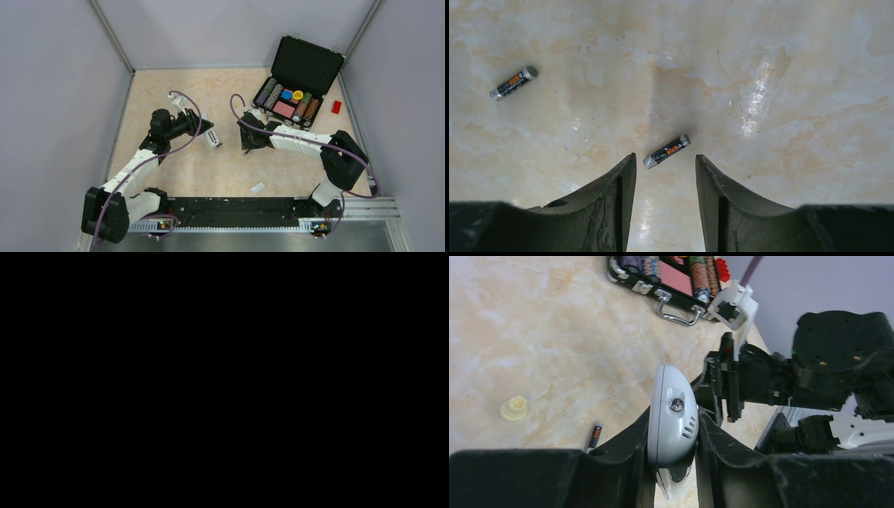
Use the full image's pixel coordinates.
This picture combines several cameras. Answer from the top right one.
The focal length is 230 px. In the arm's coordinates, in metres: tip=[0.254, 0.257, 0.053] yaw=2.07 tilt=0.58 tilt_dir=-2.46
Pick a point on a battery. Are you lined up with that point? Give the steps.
Battery: at (667, 150)
Spot straight below the gripper: (671, 141)
Error right in the picture ≈ -0.003 m
Error up in the picture ≈ -0.008 m
Picture right, in the arm's axes = (cos(yaw), sin(yaw)) = (cos(2.07), sin(2.07)) = (-0.479, 0.878)
Picture up, in the arm's axes = (-sin(yaw), cos(yaw)) = (-0.878, -0.479)
Move = error right · picture right + error up · picture up = -0.003 · (-0.479, 0.878) + (-0.008) · (-0.878, -0.479) = (0.008, 0.001) m
Target = tip + move = (0.254, 0.257) + (0.008, 0.001) = (0.262, 0.258) m
Length of the move = √(0.008² + 0.001²) = 0.008 m
Lined up (within 0.02 m)? 0.008 < 0.02, so yes
